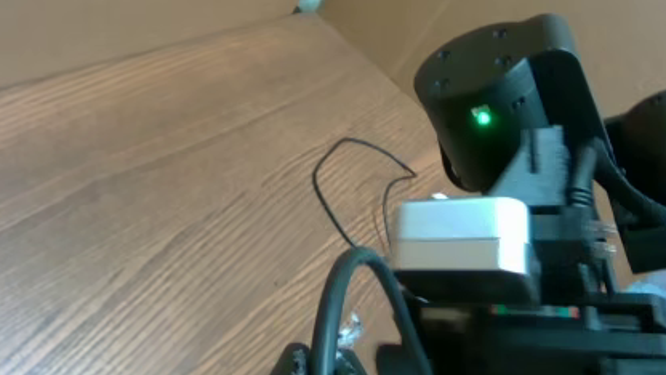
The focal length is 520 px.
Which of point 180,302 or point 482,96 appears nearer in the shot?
point 482,96

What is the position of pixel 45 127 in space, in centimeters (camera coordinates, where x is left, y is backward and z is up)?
(32.3, -57.7, 6.7)

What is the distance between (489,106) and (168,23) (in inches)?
24.75

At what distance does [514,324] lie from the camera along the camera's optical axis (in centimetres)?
19.0

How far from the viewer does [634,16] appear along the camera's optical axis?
0.807 meters

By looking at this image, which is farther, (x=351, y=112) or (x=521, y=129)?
(x=351, y=112)

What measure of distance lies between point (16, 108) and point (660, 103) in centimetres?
61.0

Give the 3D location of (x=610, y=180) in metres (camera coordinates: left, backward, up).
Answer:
(-0.120, -0.224, 0.003)

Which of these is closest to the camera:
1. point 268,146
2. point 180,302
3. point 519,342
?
point 519,342

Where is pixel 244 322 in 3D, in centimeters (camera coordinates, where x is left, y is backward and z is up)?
(9.4, -54.9, -14.3)

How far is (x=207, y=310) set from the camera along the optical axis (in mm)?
537

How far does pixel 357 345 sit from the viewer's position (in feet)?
1.964

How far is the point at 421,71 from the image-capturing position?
253mm

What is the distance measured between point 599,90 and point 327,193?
0.504 metres

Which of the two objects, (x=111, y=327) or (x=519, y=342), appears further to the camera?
(x=111, y=327)

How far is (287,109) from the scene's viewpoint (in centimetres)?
82.1

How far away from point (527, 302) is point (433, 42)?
0.885 m

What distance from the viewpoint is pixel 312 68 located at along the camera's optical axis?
0.937m

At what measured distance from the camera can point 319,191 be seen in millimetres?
739

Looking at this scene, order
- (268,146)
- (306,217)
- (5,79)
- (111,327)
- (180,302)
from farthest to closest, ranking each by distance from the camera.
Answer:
(268,146)
(306,217)
(5,79)
(180,302)
(111,327)

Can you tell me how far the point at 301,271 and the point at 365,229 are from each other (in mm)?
140

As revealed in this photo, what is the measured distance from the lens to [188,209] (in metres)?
0.605

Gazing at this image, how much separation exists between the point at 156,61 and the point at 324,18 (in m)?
0.450
